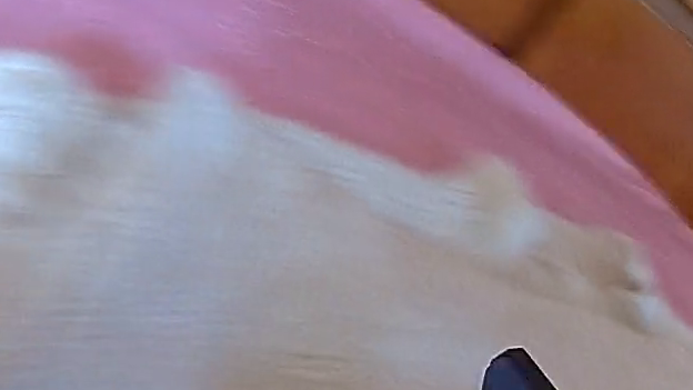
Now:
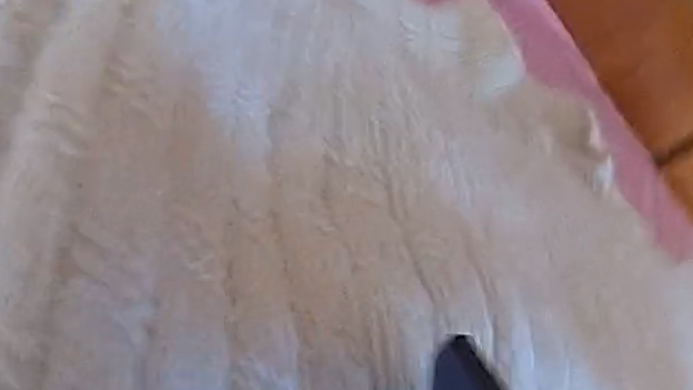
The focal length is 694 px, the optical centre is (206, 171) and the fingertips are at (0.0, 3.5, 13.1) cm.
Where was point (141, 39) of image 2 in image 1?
[108, 272]
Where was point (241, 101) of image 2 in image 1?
[203, 312]
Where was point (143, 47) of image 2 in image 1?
[109, 278]
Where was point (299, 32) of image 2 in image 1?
[273, 238]
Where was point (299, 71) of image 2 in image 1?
[268, 275]
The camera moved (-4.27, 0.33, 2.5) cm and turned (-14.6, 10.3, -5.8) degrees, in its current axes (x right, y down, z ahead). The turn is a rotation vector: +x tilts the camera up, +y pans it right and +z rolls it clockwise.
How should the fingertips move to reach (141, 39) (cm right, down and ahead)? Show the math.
In image 1: (108, 272)
Lens distortion: small
Without the rotation = (108, 272) rotated by (14.6, -10.3, 5.8) degrees = (-25, 77)
Shift in x = -25 - 141 = -166 px
Pixels from centre = -25 - 206 = -231 px
Depth = (focal length * move right - pixels from centre * move ahead) / shift = (694 * (-4.27) - (-231) * 2.5) / (-166) = (-2963.38 - (-577.5)) / (-166) = -2385.88 / (-166) = 14.4 cm
Right of the camera = (x - centre x) * depth / focal length = (141 - 206) * 14.4 / 694 = -1.3 cm
Down from the camera = (y - centre y) * depth / focal length = (39 - 171) * 14.4 / 694 = -2.7 cm
Offset = (right, down, depth) - fingertips = (-1.3, -2.7, 14.4) - (0.0, 3.5, 13.1) = (-1.3, -6.2, 1.3) cm
Between the fingers? no
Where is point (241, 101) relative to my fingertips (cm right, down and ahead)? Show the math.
In image 1: (203, 312)
Lens distortion: small
Without the rotation = (203, 312) rotated by (14.6, -10.3, 5.8) degrees = (72, 127)
Shift in x = 72 - 241 = -169 px
Pixels from centre = 72 - 206 = -134 px
Depth = (focal length * move right - pixels from centre * move ahead) / shift = (694 * (-4.27) - (-134) * 2.5) / (-169) = (-2963.38 - (-335)) / (-169) = -2628.38 / (-169) = 15.6 cm
Right of the camera = (x - centre x) * depth / focal length = (241 - 206) * 15.6 / 694 = 0.8 cm
Down from the camera = (y - centre y) * depth / focal length = (101 - 171) * 15.6 / 694 = -1.6 cm
Offset = (right, down, depth) - fingertips = (0.8, -1.6, 15.6) - (0.0, 3.5, 13.1) = (0.8, -5.1, 2.5) cm
Between the fingers? no
